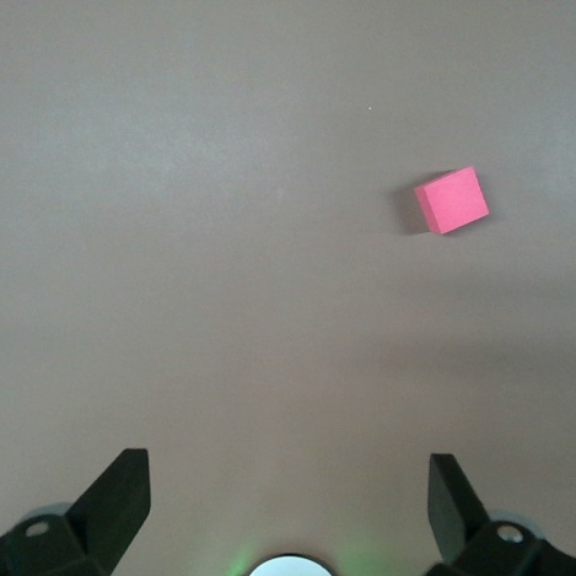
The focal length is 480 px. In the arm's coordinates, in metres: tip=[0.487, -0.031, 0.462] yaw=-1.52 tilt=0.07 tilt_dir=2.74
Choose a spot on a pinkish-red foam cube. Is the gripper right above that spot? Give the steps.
Pinkish-red foam cube: at (453, 203)
Going straight down, the gripper lands at: (323, 292)
Error right in the picture ≈ 0.153 m
Error up in the picture ≈ 0.110 m
Picture right, in the arm's axes = (cos(yaw), sin(yaw)) = (cos(-1.52), sin(-1.52)) = (0.051, -0.999)
Picture up, in the arm's axes = (-sin(yaw), cos(yaw)) = (0.999, 0.051)
Move = error right · picture right + error up · picture up = 0.153 · (0.051, -0.999) + 0.110 · (0.999, 0.051) = (0.118, -0.147) m
Goal = tip + move = (0.487, -0.031) + (0.118, -0.147) = (0.605, -0.178) m
Length of the move = √(0.118² + (-0.147)²) = 0.189 m
Lined up (within 0.02 m)? 0.189 ≥ 0.02, so no
